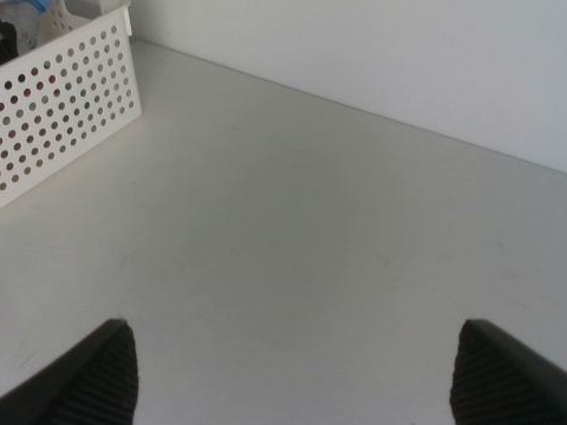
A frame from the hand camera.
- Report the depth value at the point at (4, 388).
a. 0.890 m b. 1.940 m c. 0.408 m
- c. 0.408 m
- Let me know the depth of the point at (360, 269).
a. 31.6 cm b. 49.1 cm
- b. 49.1 cm
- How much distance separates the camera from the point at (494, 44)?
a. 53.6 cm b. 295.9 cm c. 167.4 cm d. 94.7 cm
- a. 53.6 cm
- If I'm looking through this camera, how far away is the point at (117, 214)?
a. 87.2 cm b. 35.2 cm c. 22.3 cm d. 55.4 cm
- d. 55.4 cm
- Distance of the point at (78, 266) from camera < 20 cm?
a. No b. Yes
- a. No
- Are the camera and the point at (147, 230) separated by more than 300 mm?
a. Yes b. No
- a. Yes
